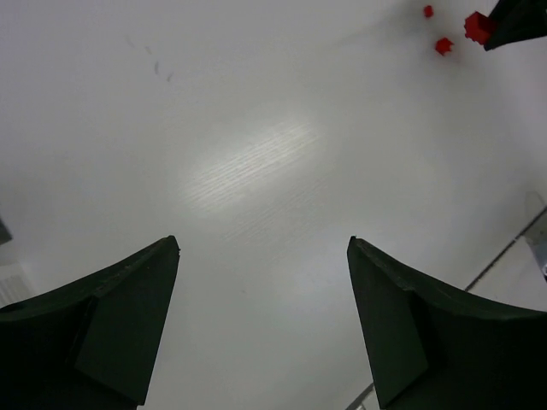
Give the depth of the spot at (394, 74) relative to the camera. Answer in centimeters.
50.4 cm.
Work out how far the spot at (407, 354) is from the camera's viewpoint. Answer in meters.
0.085 m.
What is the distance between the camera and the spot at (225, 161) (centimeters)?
39.6 cm.
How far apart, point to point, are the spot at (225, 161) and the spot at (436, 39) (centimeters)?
41.8 cm.
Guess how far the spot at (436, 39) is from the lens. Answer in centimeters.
54.4 cm.
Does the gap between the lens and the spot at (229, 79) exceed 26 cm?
Yes.
